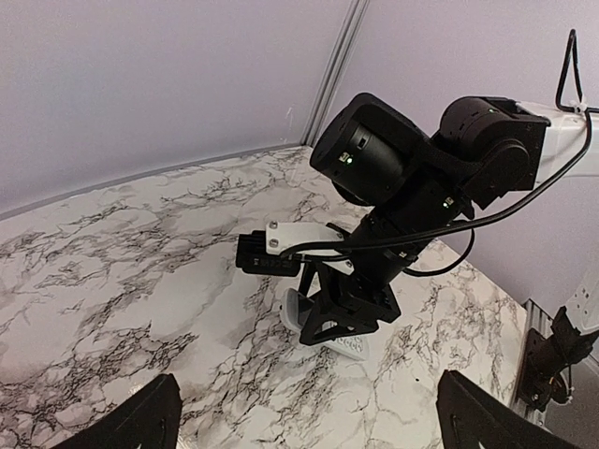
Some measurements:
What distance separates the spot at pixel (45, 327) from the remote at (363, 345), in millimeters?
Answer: Close to 376 millimeters.
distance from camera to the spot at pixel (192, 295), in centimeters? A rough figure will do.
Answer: The camera is 37 centimeters from the spot at pixel (192, 295).
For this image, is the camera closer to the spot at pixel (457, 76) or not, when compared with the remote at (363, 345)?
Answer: no
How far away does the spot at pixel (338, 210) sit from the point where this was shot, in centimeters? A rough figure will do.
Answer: The spot at pixel (338, 210) sits about 63 centimeters away.
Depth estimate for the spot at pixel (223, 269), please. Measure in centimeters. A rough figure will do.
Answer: Around 42 centimeters.
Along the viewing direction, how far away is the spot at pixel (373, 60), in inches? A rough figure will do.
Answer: The spot at pixel (373, 60) sits about 28 inches away.
